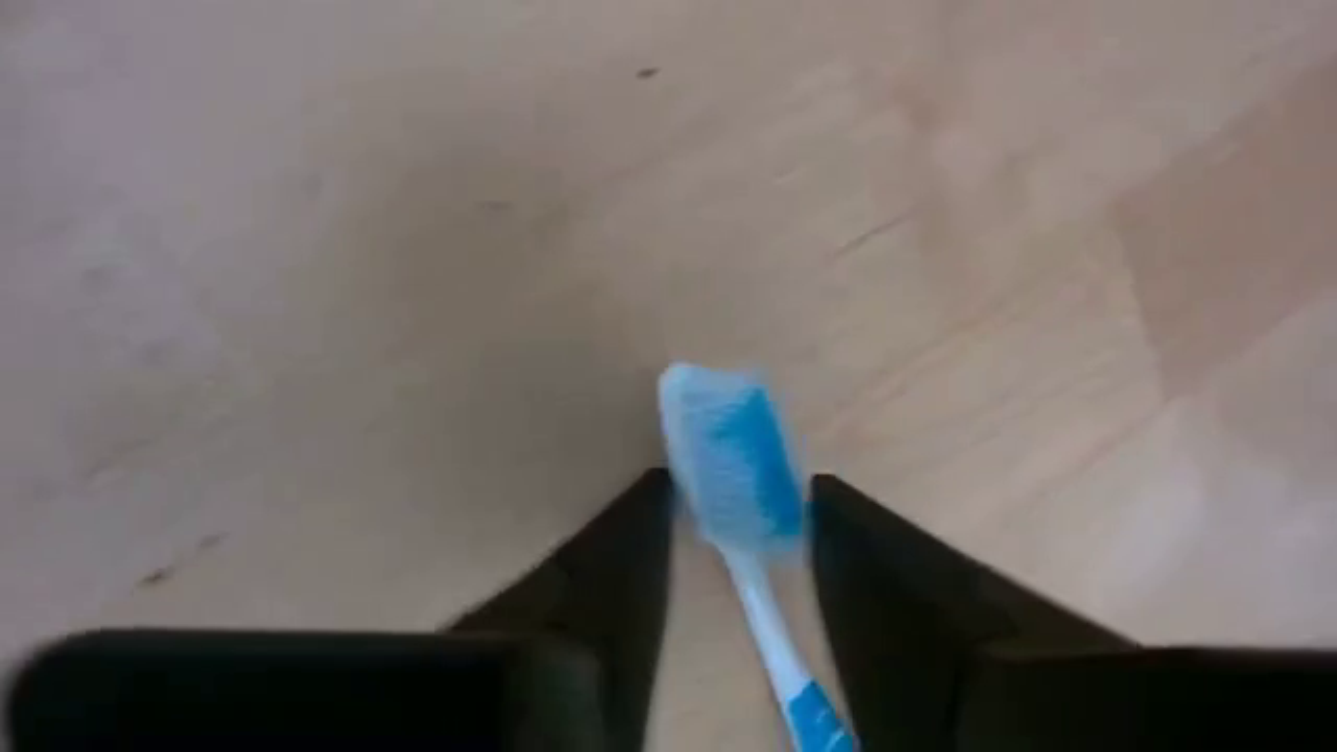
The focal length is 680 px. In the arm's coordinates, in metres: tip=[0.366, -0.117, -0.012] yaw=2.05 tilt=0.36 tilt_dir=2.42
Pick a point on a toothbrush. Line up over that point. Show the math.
Toothbrush: pixel (732, 466)
Going straight down, the gripper lands at: (737, 500)
Offset right in the picture ~ -0.003 m
Offset up in the picture ~ 0.009 m
Picture right, in the arm's axes = (cos(yaw), sin(yaw)) = (cos(2.05), sin(2.05)) = (-0.461, 0.887)
Picture up, in the arm's axes = (-sin(yaw), cos(yaw)) = (-0.887, -0.461)
Move = offset right * picture right + offset up * picture up = -0.003 * (-0.461, 0.887) + 0.009 * (-0.887, -0.461) = (-0.007, -0.007) m
Goal = tip + move = (0.366, -0.117) + (-0.007, -0.007) = (0.359, -0.124) m
Length of the move = sqrt((-0.007)**2 + (-0.007)**2) = 0.010 m
Lined up before the move (within 0.02 m)? 0.010 < 0.02, so yes
